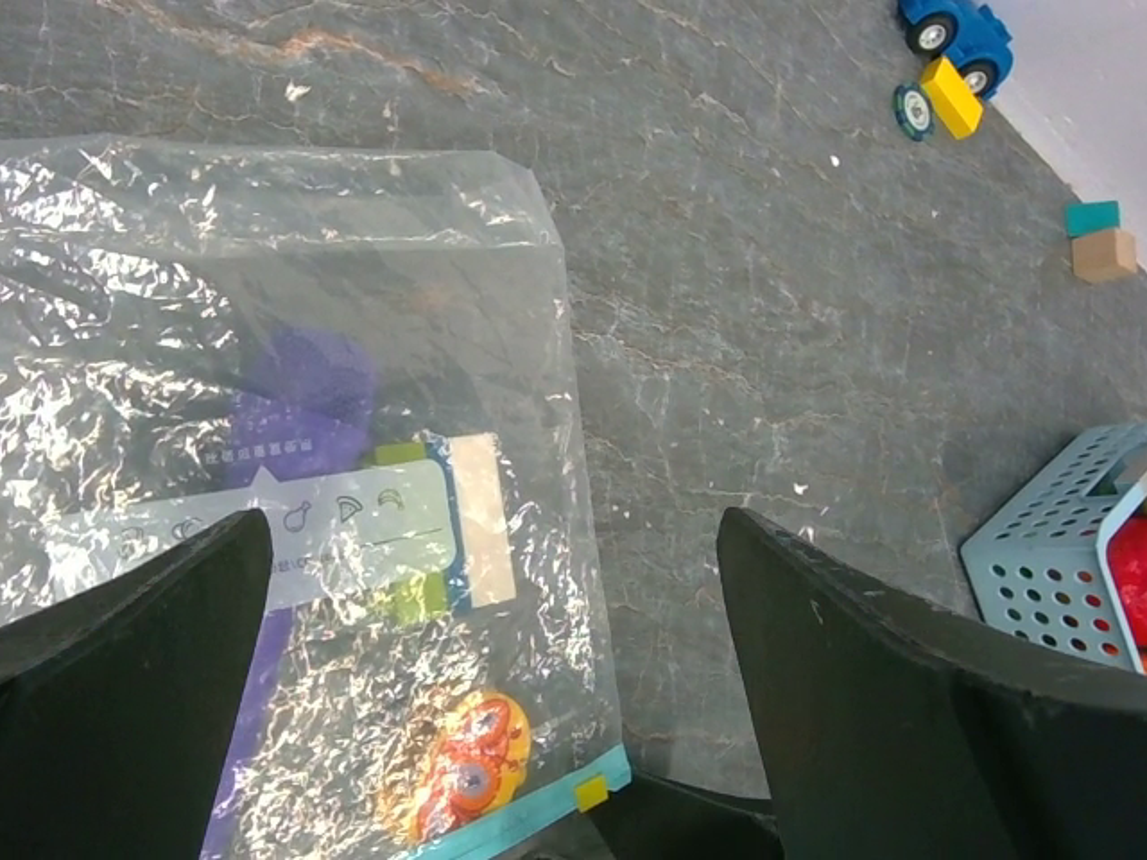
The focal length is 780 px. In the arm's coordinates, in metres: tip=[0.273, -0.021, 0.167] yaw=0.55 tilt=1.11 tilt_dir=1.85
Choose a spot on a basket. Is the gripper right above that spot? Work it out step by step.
Basket: at (1036, 554)
Spot straight below the gripper: (316, 540)
Offset right in the image ~ 0.407 m
Offset up in the image ~ -0.006 m
Image right, in the arm's axes = (cos(yaw), sin(yaw)) = (cos(0.55), sin(0.55)) = (0.853, 0.523)
Image up, in the arm's axes = (-sin(yaw), cos(yaw)) = (-0.523, 0.853)
Move = offset right * image right + offset up * image up = 0.407 * (0.853, 0.523) + (-0.006) * (-0.523, 0.853) = (0.350, 0.208) m
Target = tip + move = (0.273, -0.021) + (0.350, 0.208) = (0.623, 0.187) m
Length of the move = sqrt(0.350**2 + 0.208**2) = 0.407 m
Lined up (within 0.02 m)? 0.407 >= 0.02, so no
